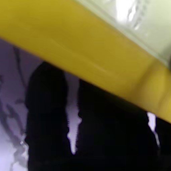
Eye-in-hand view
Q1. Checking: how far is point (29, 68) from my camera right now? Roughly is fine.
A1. 5 inches

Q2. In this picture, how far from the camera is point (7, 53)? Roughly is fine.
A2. 4 inches

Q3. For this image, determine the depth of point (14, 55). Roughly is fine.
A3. 4 inches

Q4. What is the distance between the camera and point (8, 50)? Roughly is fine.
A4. 4 inches

